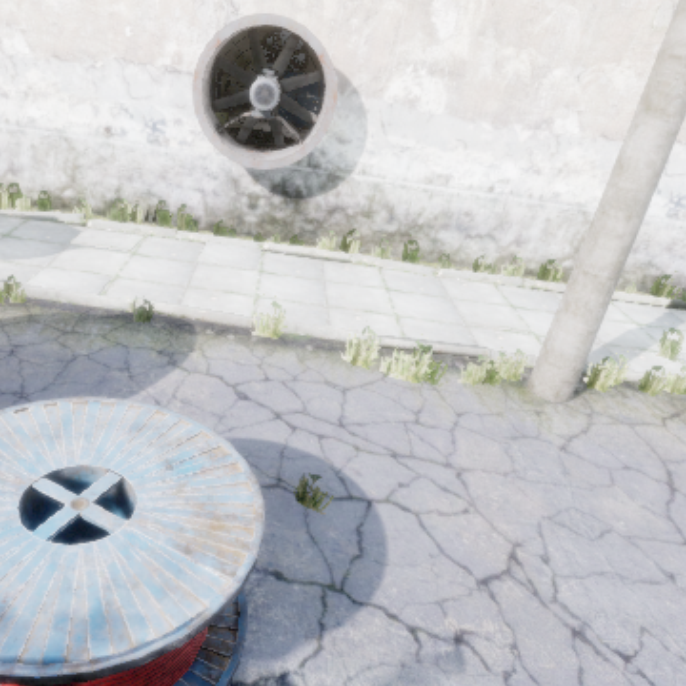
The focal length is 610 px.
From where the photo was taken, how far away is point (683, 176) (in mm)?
11066

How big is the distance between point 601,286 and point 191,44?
7.06 metres

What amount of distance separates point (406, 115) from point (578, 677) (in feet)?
27.8

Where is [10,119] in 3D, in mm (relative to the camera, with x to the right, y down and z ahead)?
(-5629, -3788, 9628)

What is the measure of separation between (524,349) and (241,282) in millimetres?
4053

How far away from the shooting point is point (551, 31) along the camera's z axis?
9852 millimetres

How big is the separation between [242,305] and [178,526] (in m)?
5.17

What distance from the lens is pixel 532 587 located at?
4676 mm

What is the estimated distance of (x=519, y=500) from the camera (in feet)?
18.3

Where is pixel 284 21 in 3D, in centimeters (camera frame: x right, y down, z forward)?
(-89, -469, 884)

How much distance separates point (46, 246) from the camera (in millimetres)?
8752

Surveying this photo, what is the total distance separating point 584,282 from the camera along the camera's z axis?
6.84 metres

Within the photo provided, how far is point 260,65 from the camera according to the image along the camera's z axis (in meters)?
9.93

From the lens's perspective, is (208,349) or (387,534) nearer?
(387,534)

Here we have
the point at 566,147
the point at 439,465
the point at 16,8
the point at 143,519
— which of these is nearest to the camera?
the point at 143,519

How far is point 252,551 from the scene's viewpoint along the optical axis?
3.20m

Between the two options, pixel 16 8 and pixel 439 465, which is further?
pixel 16 8

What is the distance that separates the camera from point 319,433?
586 cm

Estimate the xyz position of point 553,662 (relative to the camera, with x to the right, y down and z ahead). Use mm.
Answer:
(1315, 2044, 4129)

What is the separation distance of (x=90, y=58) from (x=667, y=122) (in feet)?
26.8

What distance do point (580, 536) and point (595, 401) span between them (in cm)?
266

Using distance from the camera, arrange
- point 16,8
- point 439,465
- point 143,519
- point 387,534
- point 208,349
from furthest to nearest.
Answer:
point 16,8 > point 208,349 > point 439,465 > point 387,534 > point 143,519

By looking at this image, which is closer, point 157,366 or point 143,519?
point 143,519
